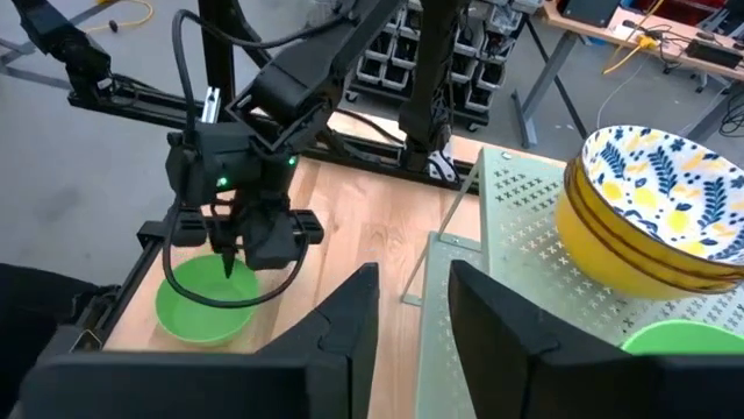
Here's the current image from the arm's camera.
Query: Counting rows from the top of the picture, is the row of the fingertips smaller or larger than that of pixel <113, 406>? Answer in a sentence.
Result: The row number is smaller for the fingertips.
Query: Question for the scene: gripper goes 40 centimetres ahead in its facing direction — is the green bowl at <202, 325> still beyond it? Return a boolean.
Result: False
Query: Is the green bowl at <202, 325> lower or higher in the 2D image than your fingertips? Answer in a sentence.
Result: In the 2D image, the green bowl at <202, 325> appears lower than the fingertips.
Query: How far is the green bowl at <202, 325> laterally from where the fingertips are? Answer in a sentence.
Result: The sideways correction needed to align the end effector with the green bowl at <202, 325> is 0.229 metres to the left.
